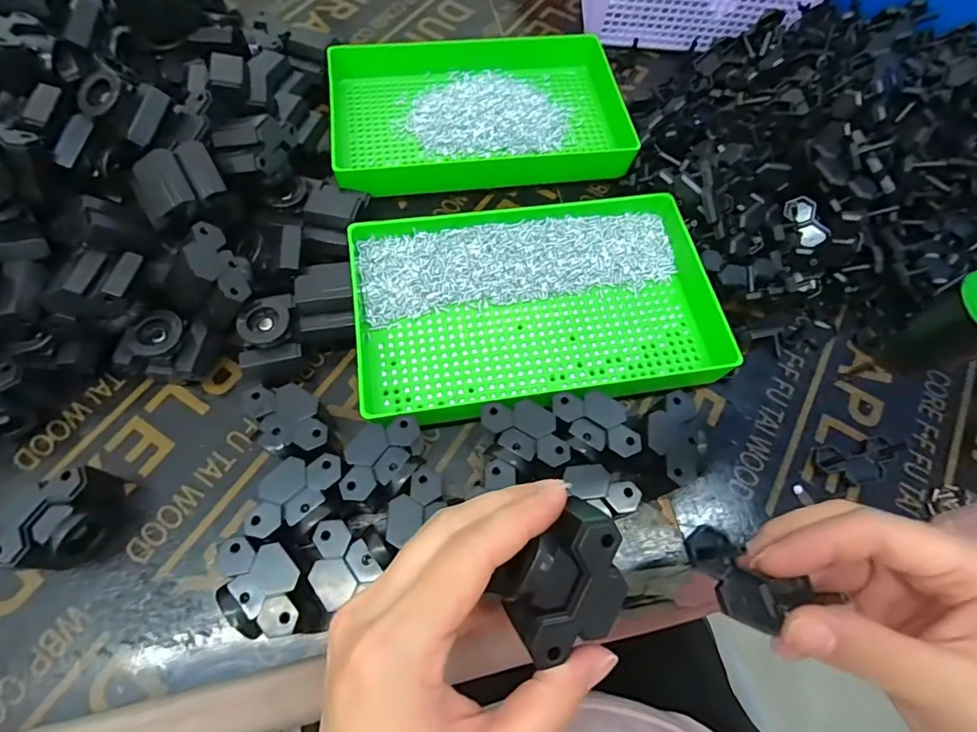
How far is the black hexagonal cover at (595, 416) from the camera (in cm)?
29.8
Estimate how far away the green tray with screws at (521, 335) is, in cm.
35.4
